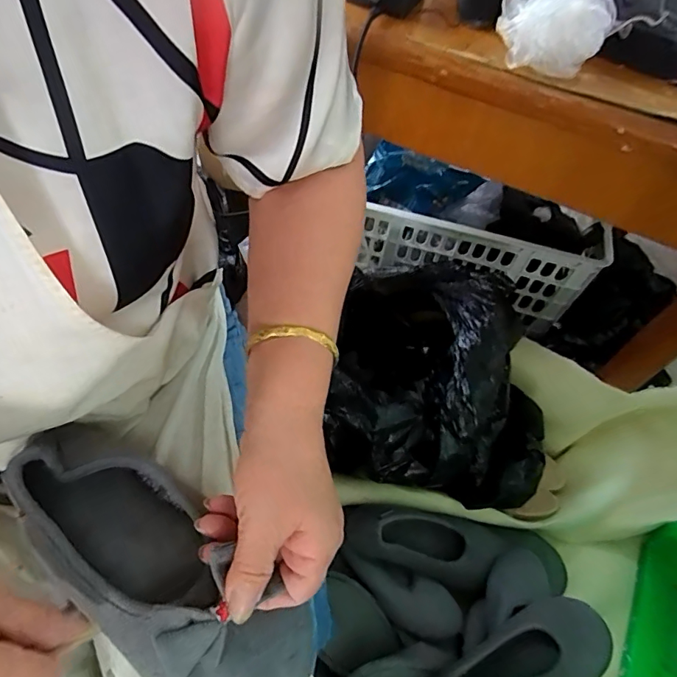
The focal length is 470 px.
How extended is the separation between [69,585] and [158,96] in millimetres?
274

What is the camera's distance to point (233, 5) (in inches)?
7.64

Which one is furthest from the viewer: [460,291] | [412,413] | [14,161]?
[460,291]

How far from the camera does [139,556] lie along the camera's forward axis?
0.953 feet

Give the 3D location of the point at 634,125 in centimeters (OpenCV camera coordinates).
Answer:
(27.8, -19.9, 48.5)

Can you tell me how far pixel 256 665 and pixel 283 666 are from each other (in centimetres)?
1.6

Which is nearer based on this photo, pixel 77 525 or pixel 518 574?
pixel 77 525

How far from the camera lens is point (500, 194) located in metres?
0.94

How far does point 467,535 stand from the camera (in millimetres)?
675

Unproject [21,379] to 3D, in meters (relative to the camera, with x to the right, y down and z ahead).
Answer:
(-0.166, 0.022, 0.235)

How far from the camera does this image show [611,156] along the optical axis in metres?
0.51

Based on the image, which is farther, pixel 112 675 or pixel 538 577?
pixel 538 577

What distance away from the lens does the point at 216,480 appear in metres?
0.35

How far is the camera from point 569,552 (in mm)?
792

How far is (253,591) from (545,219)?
2.841 ft

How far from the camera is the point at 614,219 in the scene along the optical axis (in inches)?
21.99

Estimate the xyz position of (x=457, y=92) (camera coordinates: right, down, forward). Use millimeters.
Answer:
(123, -258, 532)

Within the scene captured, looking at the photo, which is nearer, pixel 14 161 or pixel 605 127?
pixel 14 161

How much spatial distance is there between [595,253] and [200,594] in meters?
0.83

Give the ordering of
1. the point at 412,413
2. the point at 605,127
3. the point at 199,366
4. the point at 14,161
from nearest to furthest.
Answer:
the point at 14,161 < the point at 199,366 < the point at 605,127 < the point at 412,413

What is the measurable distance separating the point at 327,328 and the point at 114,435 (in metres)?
0.19

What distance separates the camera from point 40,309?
0.20 metres

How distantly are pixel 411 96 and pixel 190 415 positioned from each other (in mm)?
440
